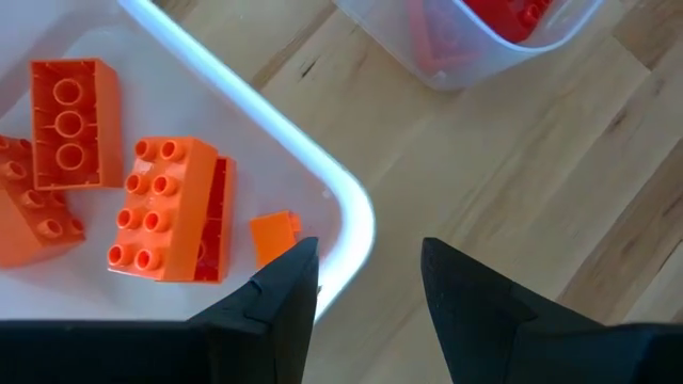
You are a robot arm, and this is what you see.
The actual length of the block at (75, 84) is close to 6.4 centimeters.
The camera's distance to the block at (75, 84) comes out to 17.2 centimeters.
